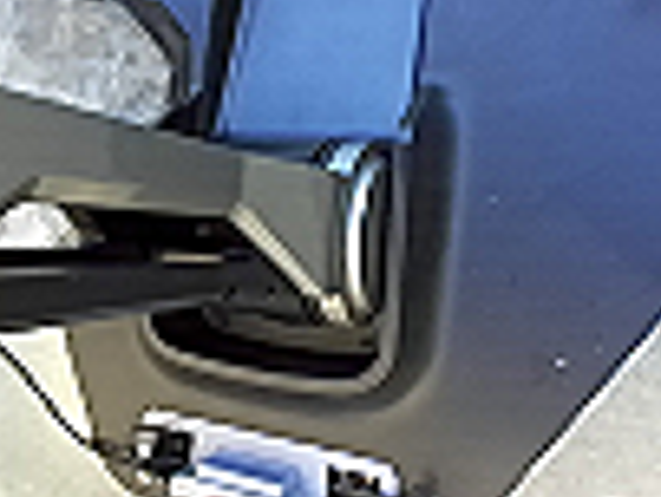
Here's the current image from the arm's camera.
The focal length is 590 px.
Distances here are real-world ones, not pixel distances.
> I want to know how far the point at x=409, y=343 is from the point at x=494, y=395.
6.3 centimetres
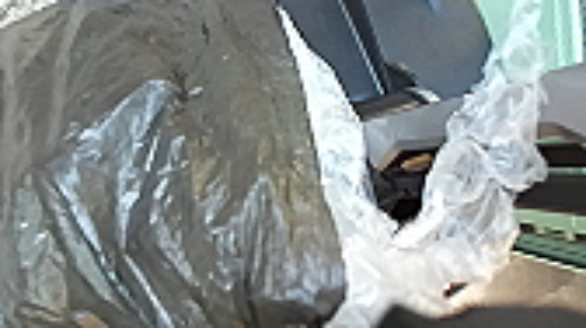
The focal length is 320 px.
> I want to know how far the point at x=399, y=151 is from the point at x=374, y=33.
31.6 centimetres
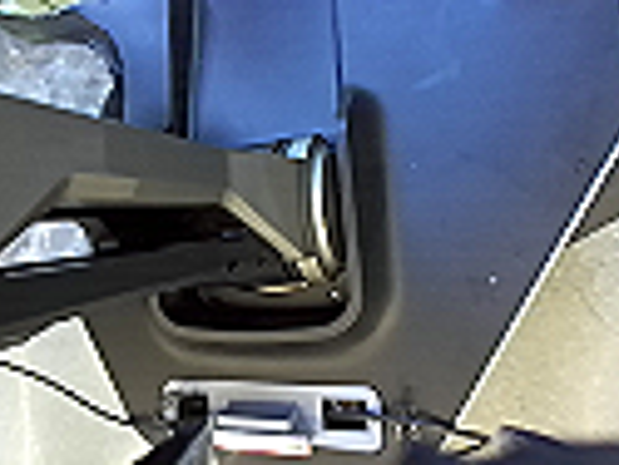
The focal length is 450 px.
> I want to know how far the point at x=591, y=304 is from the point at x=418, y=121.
41.1 centimetres
